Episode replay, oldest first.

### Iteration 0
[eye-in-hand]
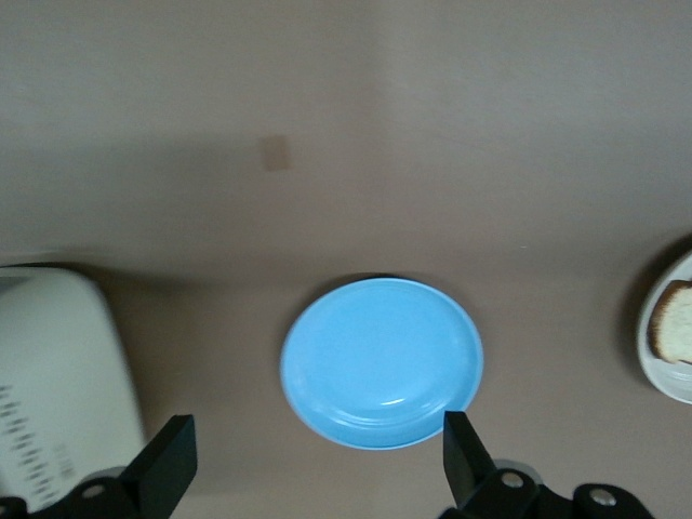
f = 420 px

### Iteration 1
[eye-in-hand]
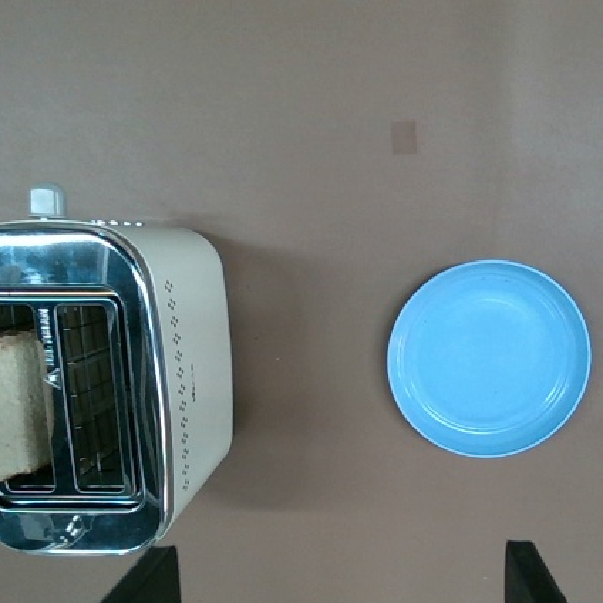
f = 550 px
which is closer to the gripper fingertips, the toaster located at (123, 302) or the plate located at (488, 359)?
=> the toaster
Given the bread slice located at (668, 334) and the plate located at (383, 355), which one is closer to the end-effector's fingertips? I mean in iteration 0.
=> the plate
